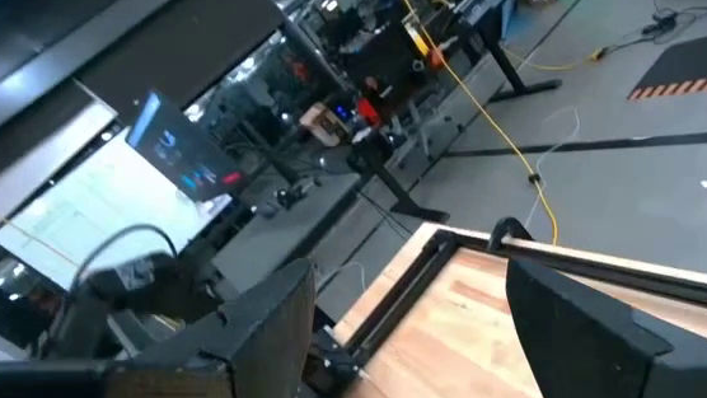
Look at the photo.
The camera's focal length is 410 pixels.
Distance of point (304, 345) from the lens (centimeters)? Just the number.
9.4
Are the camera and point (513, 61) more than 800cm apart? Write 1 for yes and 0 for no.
0
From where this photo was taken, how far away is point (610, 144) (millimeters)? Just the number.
2172
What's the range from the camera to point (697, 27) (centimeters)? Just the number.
243.4
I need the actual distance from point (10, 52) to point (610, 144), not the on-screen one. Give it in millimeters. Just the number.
3892
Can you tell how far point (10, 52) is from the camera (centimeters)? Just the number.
294.7
